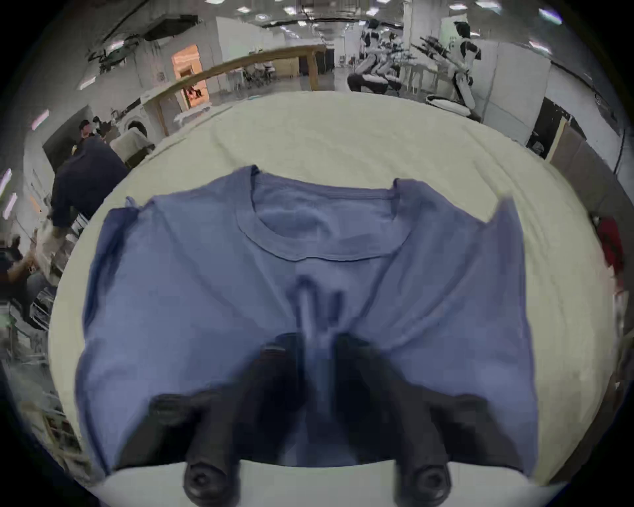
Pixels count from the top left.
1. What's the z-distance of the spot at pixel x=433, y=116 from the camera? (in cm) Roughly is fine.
35
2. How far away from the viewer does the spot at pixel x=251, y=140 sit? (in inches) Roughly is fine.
11
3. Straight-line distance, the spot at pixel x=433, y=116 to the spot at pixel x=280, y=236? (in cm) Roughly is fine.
53
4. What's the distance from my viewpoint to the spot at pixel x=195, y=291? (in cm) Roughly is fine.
16
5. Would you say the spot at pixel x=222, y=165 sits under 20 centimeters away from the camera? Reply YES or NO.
NO
